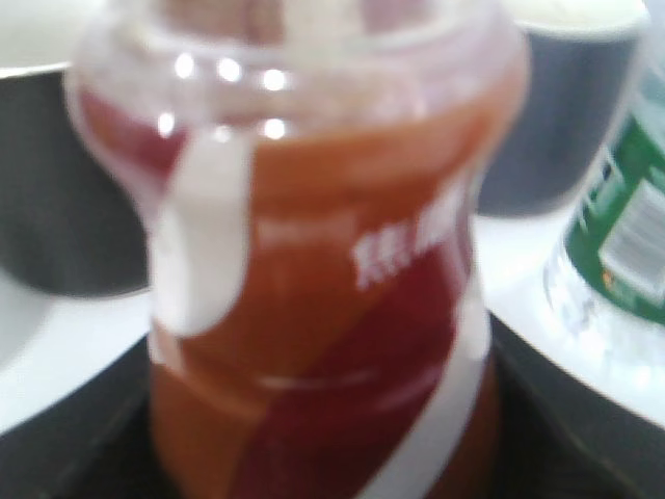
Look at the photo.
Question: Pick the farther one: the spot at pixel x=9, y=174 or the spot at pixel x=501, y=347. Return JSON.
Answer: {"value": "spot at pixel x=9, y=174"}

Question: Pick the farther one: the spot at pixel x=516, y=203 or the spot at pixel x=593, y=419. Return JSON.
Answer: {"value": "spot at pixel x=516, y=203"}

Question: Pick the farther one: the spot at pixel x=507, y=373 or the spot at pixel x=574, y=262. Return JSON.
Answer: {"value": "spot at pixel x=574, y=262"}

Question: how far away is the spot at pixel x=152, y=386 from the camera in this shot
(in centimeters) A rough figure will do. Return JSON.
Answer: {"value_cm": 8}

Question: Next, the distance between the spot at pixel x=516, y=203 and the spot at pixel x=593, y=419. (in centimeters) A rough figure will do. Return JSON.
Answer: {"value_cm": 14}

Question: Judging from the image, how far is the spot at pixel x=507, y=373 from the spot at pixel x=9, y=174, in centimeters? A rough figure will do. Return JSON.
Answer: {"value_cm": 13}

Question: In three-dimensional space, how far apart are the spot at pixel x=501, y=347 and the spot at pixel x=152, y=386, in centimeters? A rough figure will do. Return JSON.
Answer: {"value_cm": 6}

